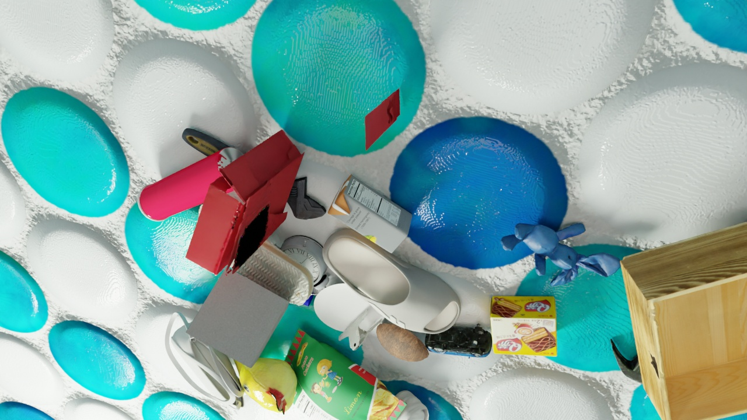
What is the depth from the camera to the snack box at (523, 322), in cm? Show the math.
Edges: (490, 326), (556, 326)
Actual size across the view ≈ 11.1 cm
Apparent size = 556 - 490 = 66 px
Focal length ≈ 540 px
Distance from the camera = focal length × actual size / apparent size = 540 × 11.1 / 66 = 90.8 cm
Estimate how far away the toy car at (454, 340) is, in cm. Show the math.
Edges: (424, 340), (491, 340)
Actual size across the view ≈ 12.1 cm
Apparent size = 491 - 424 = 67 px
Distance from the camera = focal length × actual size / apparent size = 540 × 12.1 / 67 = 97.5 cm
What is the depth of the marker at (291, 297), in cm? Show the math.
Edges: (247, 277), (310, 286)
Actual size across the view ≈ 12.1 cm
Apparent size = √((310 - 247)² + (286 - 277)²) = 64 px
Distance from the camera = focal length × actual size / apparent size = 540 × 12.1 / 64 = 102.1 cm
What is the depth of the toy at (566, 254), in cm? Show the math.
Edges: (501, 240), (619, 268)
Actual size across the view ≈ 18.7 cm
Apparent size = √((619 - 501)² + (268 - 240)²) = 121 px
Distance from the camera = focal length × actual size / apparent size = 540 × 18.7 / 121 = 83.5 cm
